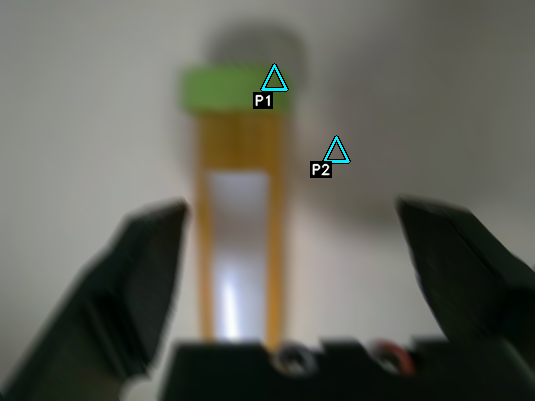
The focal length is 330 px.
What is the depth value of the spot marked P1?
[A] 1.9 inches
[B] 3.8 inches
B
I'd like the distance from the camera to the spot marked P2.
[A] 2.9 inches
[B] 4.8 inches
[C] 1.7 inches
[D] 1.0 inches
B
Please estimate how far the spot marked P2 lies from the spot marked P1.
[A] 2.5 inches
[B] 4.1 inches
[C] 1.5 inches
C
